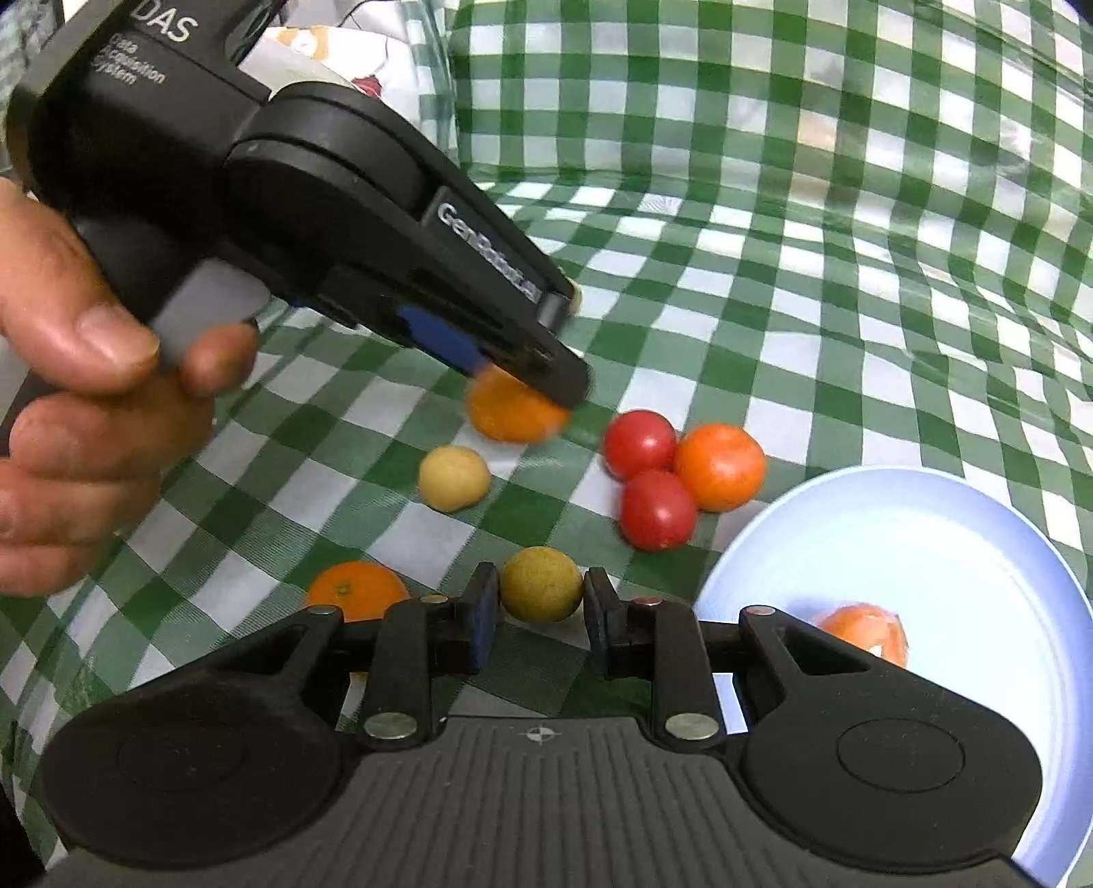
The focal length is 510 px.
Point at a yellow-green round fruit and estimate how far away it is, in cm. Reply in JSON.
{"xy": [542, 585], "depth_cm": 13.6}
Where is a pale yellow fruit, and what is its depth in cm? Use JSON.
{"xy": [455, 479], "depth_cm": 20.0}
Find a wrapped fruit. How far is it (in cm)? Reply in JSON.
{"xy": [867, 633], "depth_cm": 12.1}
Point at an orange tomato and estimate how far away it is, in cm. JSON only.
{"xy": [719, 465], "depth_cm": 19.1}
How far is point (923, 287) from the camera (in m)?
0.286
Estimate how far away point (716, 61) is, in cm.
30.9
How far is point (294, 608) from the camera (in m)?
0.181
